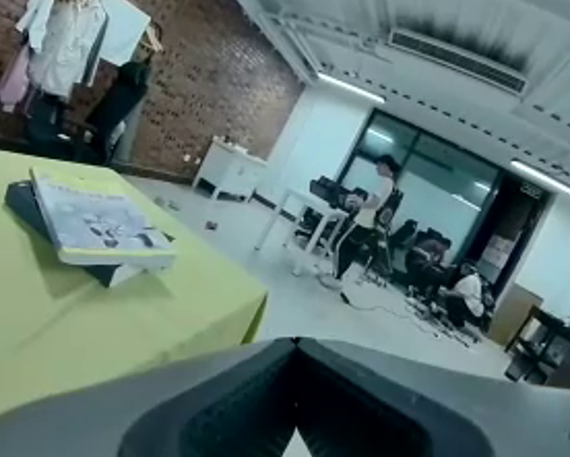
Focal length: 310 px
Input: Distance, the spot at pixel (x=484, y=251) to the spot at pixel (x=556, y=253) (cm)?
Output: I get 118.6 cm.
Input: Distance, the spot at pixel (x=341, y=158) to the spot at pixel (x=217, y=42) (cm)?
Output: I get 253.9 cm.
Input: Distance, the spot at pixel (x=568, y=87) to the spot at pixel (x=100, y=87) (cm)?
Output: I get 446.5 cm.
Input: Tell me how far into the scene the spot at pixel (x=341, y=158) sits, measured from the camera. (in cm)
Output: That's 481.3 cm.
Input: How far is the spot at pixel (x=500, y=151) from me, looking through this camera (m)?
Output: Maybe 4.141 m.
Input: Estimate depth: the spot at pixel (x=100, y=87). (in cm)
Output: Somewhere near 247.1 cm.
